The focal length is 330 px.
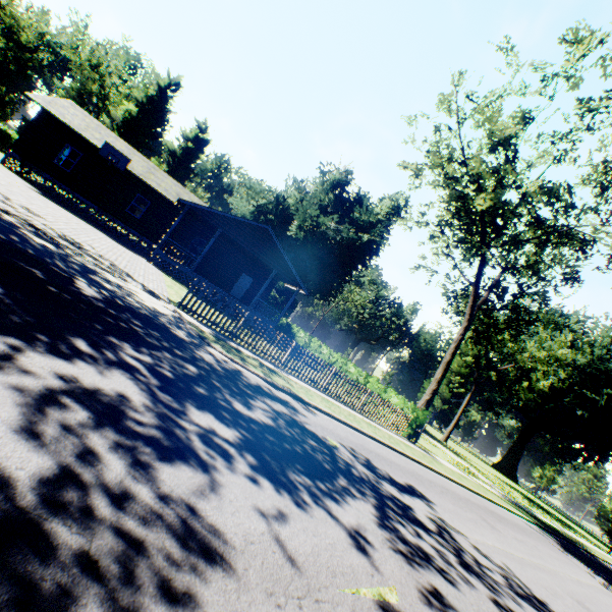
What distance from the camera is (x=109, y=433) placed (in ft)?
10.4

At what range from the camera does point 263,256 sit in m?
24.0

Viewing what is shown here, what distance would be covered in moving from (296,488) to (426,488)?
23.1 feet

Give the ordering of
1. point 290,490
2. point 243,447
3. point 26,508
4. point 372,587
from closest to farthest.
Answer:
point 26,508 → point 372,587 → point 290,490 → point 243,447

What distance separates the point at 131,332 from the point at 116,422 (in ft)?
10.6

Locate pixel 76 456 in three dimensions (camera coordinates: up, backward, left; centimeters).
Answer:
(-122, -265, 185)

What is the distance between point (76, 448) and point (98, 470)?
0.92 feet

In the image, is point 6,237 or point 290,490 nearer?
point 290,490

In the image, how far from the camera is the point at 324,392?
14.6 meters

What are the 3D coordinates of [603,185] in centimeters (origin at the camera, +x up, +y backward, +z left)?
(602, -1626, -1486)

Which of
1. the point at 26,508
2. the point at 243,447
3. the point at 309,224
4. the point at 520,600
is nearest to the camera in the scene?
the point at 26,508

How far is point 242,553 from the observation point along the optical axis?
2.81m

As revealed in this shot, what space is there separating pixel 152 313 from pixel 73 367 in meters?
4.93

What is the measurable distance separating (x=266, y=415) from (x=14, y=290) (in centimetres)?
464

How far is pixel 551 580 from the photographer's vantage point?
28.8 ft

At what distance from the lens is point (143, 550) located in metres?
2.26

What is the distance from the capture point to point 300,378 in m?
14.1

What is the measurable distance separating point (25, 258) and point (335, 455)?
749 cm

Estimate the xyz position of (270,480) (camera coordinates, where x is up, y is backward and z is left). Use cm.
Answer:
(-227, -429, 46)

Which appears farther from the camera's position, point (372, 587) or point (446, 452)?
point (446, 452)

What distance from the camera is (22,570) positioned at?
5.68ft

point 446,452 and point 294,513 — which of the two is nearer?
point 294,513

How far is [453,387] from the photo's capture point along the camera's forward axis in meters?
71.4
